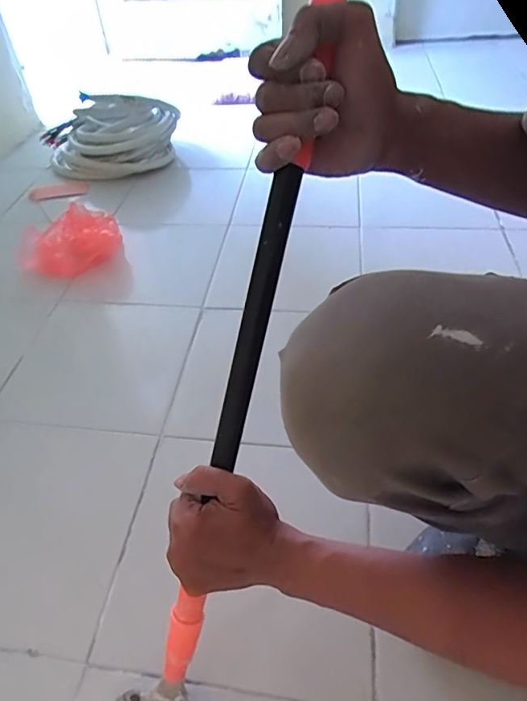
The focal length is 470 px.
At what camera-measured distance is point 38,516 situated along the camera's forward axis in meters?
0.626

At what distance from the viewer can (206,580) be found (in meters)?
0.367

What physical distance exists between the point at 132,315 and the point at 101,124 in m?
0.610

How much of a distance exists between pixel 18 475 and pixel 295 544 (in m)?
0.483

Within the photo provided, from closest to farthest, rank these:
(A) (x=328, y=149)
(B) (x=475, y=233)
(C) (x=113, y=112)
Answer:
(A) (x=328, y=149) → (B) (x=475, y=233) → (C) (x=113, y=112)

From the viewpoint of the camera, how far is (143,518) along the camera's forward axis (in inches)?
23.39

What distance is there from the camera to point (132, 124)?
120.2 centimetres

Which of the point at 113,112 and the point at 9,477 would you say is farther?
the point at 113,112

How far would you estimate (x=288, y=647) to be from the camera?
18.93 inches

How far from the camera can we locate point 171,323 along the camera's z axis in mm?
877

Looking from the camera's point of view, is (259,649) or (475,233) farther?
(475,233)

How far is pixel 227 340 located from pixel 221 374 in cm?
8.0

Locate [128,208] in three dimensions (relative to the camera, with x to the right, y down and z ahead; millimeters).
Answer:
(-349, -365, 1203)

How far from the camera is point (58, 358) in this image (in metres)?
0.817

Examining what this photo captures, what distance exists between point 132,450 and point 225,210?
0.983 metres

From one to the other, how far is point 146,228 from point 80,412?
65.4 centimetres

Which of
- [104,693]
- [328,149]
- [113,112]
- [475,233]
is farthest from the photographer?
[113,112]

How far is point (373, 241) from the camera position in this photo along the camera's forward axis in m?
1.061

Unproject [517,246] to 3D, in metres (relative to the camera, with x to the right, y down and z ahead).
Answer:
(0.543, -0.221, 1.032)

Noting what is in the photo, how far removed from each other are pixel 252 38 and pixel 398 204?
4.259 feet

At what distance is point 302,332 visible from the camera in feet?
0.783

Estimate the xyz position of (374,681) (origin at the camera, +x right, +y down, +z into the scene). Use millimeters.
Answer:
(113, 337, 460)

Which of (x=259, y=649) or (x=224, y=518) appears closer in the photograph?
(x=224, y=518)
